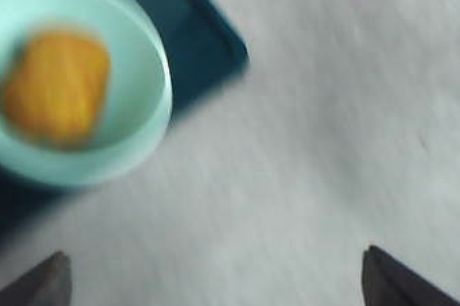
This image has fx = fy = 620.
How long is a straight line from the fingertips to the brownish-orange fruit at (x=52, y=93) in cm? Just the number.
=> 24.5
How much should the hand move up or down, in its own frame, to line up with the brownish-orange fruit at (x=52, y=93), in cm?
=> 3.7 down
